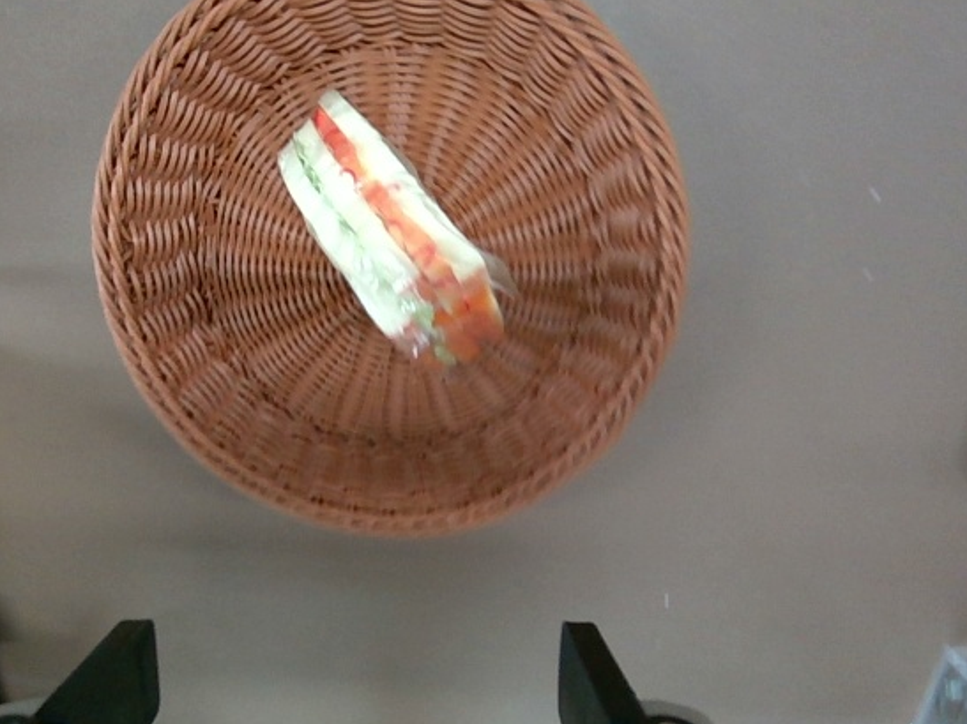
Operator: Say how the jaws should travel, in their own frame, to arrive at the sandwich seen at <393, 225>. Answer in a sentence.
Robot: Measured from the fingertips in the gripper's frame, the sandwich seen at <393, 225> lies 0.2 inches right, 4.2 inches up and 5.2 inches forward.
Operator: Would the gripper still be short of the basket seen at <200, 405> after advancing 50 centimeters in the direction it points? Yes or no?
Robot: no
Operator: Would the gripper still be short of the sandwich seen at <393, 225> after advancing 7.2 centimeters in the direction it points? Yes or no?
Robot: yes
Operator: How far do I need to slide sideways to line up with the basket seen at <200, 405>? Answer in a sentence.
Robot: Seen from the wrist camera, the basket seen at <200, 405> is offset from the fingertips by 4.1 inches left.
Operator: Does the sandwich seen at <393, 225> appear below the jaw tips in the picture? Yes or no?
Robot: No.
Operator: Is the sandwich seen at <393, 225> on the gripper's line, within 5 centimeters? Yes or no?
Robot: no
